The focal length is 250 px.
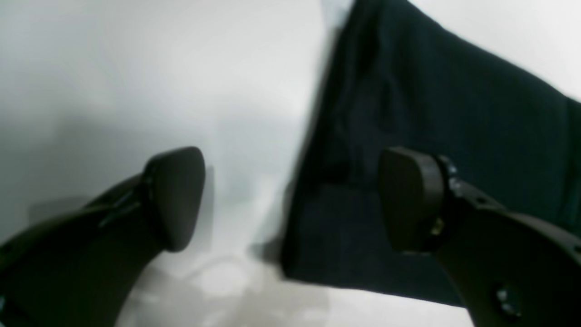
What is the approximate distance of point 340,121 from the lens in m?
0.15

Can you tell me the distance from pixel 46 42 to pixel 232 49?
95 mm

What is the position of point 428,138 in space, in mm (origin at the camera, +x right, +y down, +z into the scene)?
(85, -18, 158)

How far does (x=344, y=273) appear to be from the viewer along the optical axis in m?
0.15

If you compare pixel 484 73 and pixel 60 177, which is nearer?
pixel 60 177

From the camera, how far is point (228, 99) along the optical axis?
0.14m

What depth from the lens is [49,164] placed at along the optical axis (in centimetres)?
12.4

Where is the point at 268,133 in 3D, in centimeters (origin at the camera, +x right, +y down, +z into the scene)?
(-1.6, -1.9, 14.6)

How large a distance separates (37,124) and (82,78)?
32mm

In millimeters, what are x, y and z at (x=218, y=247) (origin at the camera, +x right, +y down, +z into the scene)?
(-43, 45, 138)

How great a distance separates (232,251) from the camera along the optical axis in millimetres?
140

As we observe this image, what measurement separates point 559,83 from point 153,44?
0.30 m

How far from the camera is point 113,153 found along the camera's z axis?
0.13m

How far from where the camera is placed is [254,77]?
14.6 centimetres

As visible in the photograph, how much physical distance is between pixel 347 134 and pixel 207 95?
3.31 inches

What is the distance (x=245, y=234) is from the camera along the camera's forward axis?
5.56 inches

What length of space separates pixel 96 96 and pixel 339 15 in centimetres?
14.8

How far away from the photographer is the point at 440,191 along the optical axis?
6.7 cm

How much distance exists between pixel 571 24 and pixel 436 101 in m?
0.17
